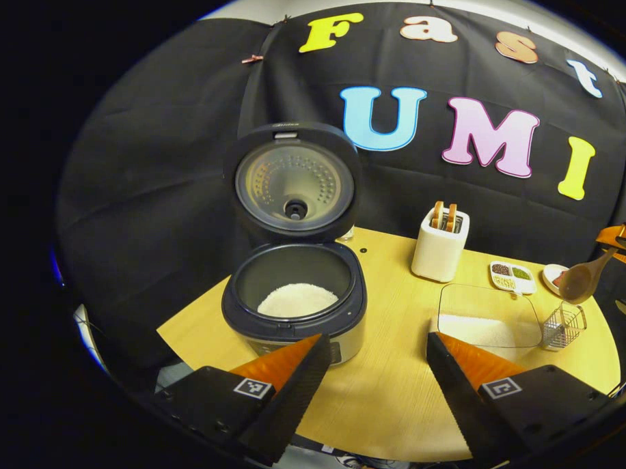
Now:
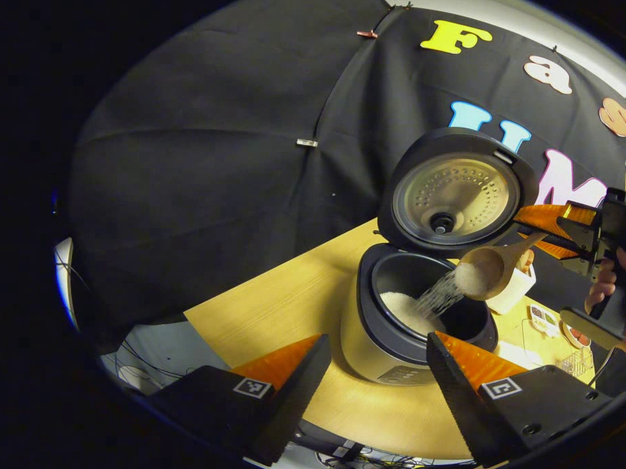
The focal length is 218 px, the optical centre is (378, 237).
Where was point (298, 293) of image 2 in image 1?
hidden
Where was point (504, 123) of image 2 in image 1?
[394, 91]
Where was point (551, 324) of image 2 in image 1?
[522, 279]
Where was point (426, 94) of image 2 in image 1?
[316, 94]
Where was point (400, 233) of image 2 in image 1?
[266, 229]
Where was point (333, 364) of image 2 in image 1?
[250, 354]
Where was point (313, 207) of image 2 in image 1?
hidden
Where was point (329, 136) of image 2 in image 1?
hidden
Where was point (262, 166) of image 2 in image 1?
[201, 207]
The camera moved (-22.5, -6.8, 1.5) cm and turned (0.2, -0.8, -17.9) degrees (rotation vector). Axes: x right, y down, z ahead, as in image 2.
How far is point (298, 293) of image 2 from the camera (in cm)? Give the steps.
Match in image 1: hidden, so can't triangulate
Depth ≈ 40.2 cm
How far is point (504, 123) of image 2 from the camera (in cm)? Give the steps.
Match in image 1: (394, 91)
Lens distortion: too large to triangulate
Depth ≈ 62.6 cm
